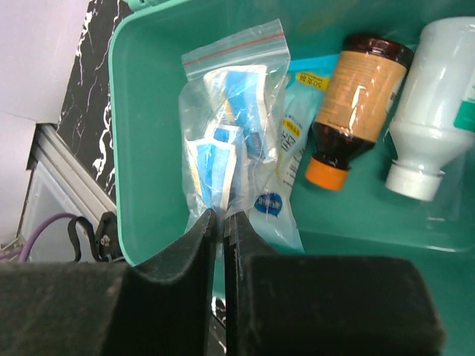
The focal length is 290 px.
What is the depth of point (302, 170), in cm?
24.4
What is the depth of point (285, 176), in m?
0.211
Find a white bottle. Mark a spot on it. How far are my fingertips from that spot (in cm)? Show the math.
Where the fingertips would meet: at (222, 213), depth ≈ 14.9 cm
White bottle: at (433, 126), depth ≈ 16.1 cm
Ahead = object depth - fingertip depth = 16.1 - 14.9 = 1.2 cm
Right of the fingertips ≈ 11.7 cm
Down from the fingertips ≈ -4.7 cm
Total distance = √(ahead² + right² + down²) = √(1.2² + 11.7² + (-4.7)²) = 12.7 cm
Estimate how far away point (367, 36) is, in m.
0.176
